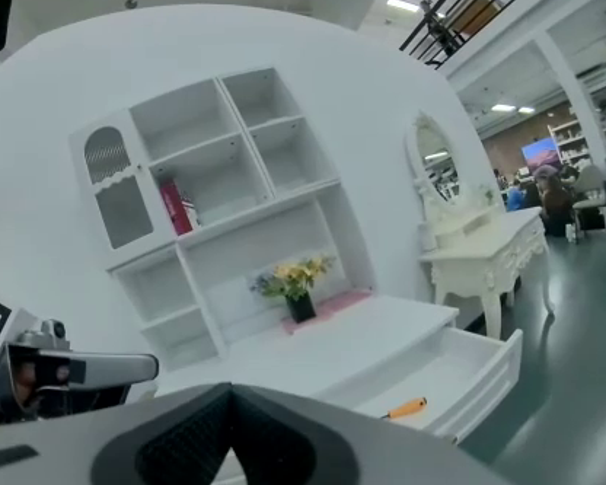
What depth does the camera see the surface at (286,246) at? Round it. approx. 109 centimeters
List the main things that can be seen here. White desk with shelves, flowers, books, open drawer, orange-handled tool, vanity table, mirror, gripper
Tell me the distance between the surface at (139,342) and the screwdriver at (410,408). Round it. approx. 113 centimeters
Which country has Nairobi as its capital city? Nairobi is the capital of Kenya.
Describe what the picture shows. A robotic gripper is in front of a white desk and shelf unit in a large indoor space, with a flower arrangement on the desk, an orange-handled tool at its open drawer, and people in the background.
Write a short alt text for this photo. A tilted wide-angle view of a white desk with shelves and an open drawer, beside a white vanity table with a mirror.
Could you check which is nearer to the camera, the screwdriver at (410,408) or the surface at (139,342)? the screwdriver at (410,408)
